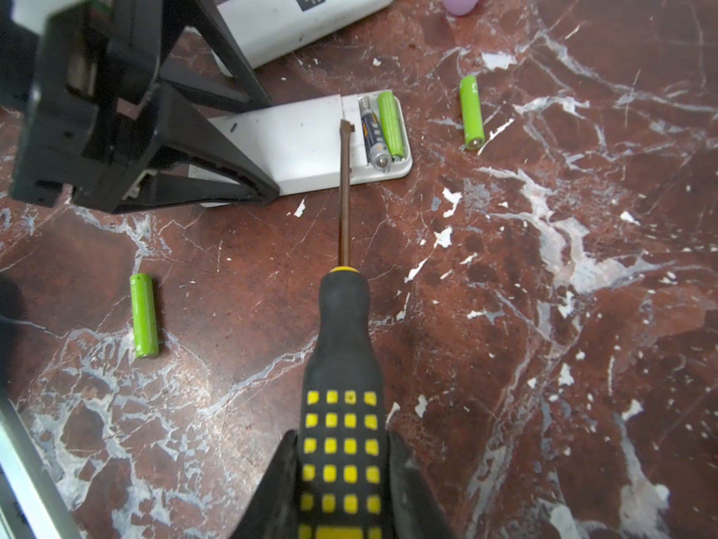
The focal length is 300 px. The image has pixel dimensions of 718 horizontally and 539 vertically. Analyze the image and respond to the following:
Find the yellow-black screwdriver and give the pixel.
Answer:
(342, 373)

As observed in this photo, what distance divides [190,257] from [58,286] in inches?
3.27

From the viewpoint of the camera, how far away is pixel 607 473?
13.6cm

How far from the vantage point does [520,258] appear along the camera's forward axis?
0.166 m

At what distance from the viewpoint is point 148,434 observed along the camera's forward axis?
14.4 centimetres

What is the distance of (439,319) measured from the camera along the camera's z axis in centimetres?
15.7

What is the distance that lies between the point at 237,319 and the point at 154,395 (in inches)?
2.15

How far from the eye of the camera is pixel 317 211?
17.8 centimetres

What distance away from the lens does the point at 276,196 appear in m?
0.171

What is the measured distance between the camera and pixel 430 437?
0.464 ft

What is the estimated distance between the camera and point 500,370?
0.490 feet

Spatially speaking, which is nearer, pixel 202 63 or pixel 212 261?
pixel 212 261

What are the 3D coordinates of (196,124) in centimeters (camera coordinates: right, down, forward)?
(-6.2, -5.1, 11.1)

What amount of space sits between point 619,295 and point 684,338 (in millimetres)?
30

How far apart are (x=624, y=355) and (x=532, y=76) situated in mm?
160

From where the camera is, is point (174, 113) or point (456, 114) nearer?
point (174, 113)

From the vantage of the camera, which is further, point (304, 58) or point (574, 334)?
point (304, 58)

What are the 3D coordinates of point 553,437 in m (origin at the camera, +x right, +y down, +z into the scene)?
(0.085, 0.070, 0.140)
